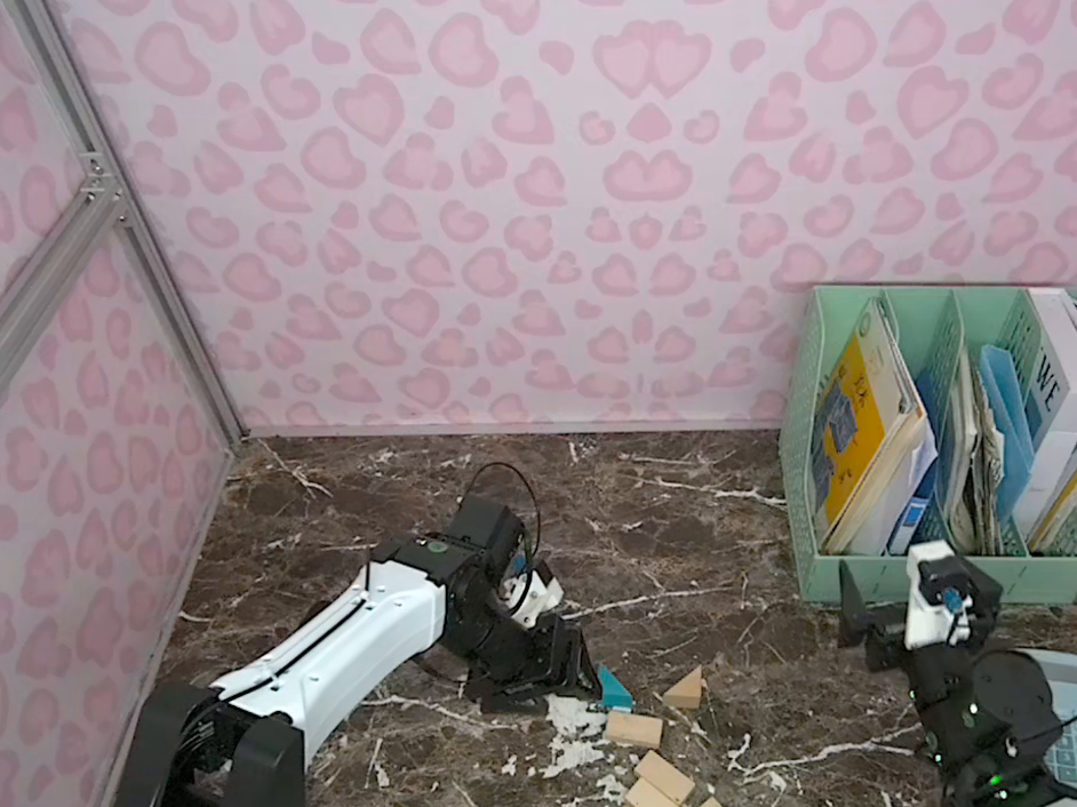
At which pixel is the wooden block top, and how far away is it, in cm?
(622, 728), 93.4 cm
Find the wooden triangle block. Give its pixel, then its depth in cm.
(685, 695), 95.5 cm
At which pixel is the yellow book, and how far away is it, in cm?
(867, 407), 98.6 cm
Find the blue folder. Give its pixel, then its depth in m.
(1005, 401), 0.911 m
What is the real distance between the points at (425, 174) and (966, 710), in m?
0.788
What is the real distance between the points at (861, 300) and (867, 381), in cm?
10.6
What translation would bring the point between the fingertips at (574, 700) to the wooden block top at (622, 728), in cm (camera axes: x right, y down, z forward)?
5.0, 5.1, 8.6
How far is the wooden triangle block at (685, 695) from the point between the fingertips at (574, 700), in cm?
16.2
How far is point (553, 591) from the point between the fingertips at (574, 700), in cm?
10.9
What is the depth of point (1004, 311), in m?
1.021
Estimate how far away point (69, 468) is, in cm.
91.7
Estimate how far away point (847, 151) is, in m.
0.967
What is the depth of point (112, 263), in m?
0.991
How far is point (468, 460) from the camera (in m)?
1.208
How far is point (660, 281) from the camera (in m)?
1.092
